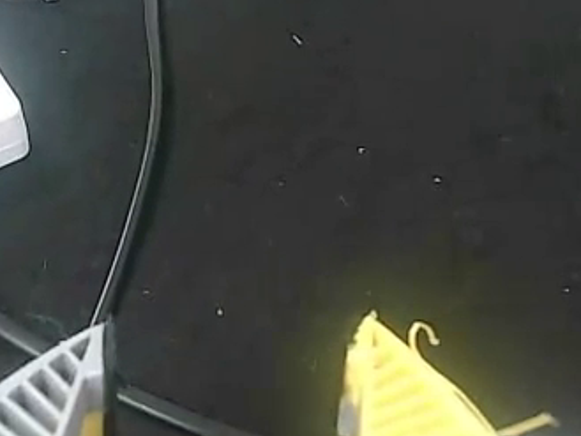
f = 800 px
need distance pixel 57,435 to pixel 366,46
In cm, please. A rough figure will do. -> 20 cm
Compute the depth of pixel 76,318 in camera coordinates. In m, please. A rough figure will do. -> 0.20 m
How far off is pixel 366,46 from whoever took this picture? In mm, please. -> 266 mm
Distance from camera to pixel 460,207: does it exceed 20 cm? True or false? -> true
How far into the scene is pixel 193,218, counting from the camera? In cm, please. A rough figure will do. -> 22 cm
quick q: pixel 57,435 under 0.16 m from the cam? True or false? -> true
